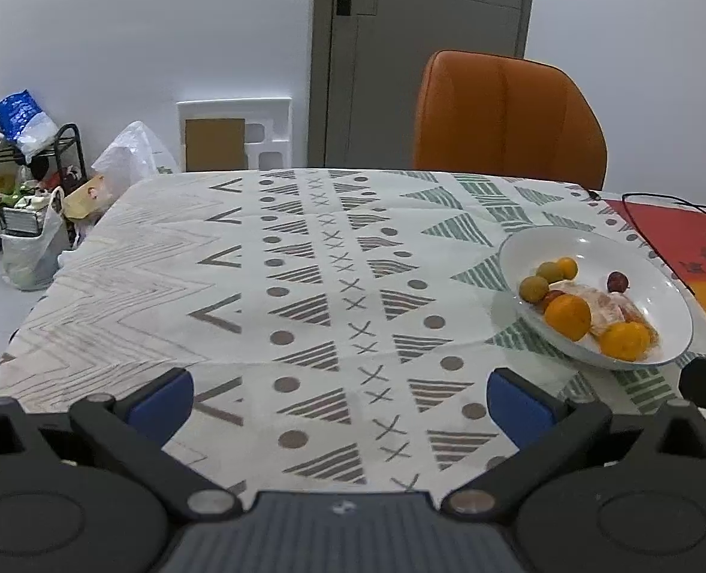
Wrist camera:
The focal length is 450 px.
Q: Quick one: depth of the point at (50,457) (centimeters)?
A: 6.4 centimeters
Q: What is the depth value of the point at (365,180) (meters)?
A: 0.578 meters
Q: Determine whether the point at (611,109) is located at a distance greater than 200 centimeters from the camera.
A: no
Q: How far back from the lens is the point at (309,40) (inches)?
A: 59.2 inches
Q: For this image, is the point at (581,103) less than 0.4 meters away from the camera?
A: no
